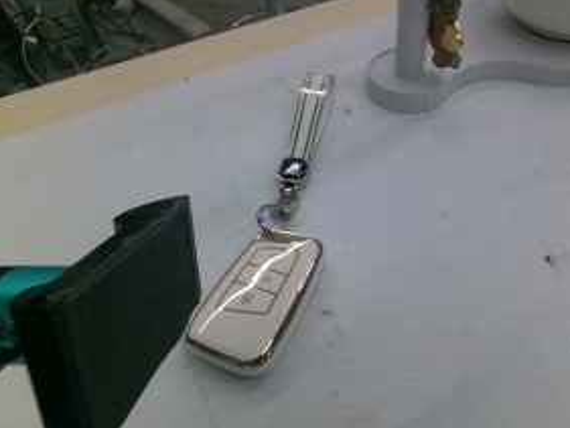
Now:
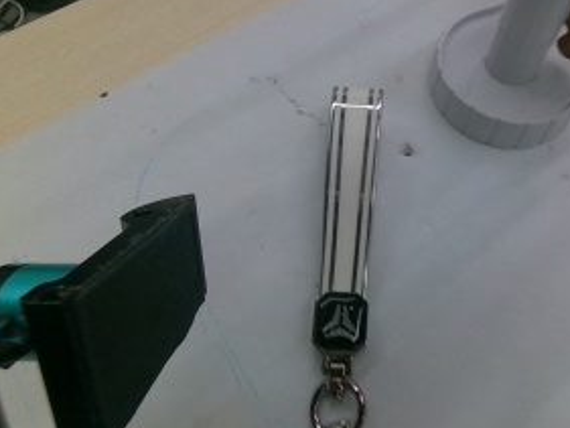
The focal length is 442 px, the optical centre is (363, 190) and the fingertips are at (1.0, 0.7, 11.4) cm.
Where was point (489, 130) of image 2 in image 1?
[391, 100]
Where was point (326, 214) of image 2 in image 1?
[293, 130]
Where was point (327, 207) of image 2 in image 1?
[293, 129]
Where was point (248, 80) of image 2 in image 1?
[265, 77]
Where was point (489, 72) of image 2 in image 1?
[396, 74]
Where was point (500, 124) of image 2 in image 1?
[396, 95]
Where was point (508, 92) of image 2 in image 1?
[404, 83]
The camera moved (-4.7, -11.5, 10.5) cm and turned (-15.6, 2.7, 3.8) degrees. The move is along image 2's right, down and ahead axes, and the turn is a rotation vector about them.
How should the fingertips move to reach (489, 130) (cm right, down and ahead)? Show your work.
Match in image 1: (391, 100)
Lens distortion: small
Corrected for the turn = (391, 100) rotated by (15.6, -2.7, -3.8) degrees = (361, -37)
Disparity in y = -37 − 130 = -167 px
Pixels from centre = -37 − 190 = -227 px
Depth = (focal length × move down − pixels from centre × move ahead) ÷ disparity = (442 × (-11.5) − (-227) × 10.5) ÷ (-167) = (-5083 − (-2383.5)) ÷ (-167) = -2699.5 ÷ (-167) = 16.2 cm
Right of the camera = (x − centre x) × depth ÷ focal length = (489 − 363) × 16.2 ÷ 442 = 4.6 cm
Down from the camera = (y − centre y) × depth ÷ focal length = (130 − 190) × 16.2 ÷ 442 = -2.2 cm
From the fingertips = (right, down, depth) − fingertips = (4.6, -2.2, 16.2) − (1.0, 0.7, 11.4) = (3.6, -2.9, 4.8) cm
Between the fingers? no
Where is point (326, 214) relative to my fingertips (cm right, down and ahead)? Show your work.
Match in image 1: (293, 130)
Lens distortion: small
Corrected for the turn = (293, 130) rotated by (15.6, -2.7, -3.8) degrees = (257, 4)
Disparity in y = 4 − 214 = -210 px
Pixels from centre = 4 − 190 = -186 px
Depth = (focal length × move down − pixels from centre × move ahead) ÷ disparity = (442 × (-11.5) − (-186) × 10.5) ÷ (-210) = (-5083 − (-1953)) ÷ (-210) = -3130 ÷ (-210) = 14.9 cm
Right of the camera = (x − centre x) × depth ÷ focal length = (326 − 363) × 14.9 ÷ 442 = -1.2 cm
Down from the camera = (y − centre y) × depth ÷ focal length = (214 − 190) × 14.9 ÷ 442 = 0.8 cm
From the fingertips = (right, down, depth) − fingertips = (-1.2, 0.8, 14.9) − (1.0, 0.7, 11.4) = (-2.2, 0.1, 3.5) cm
Between the fingers? no
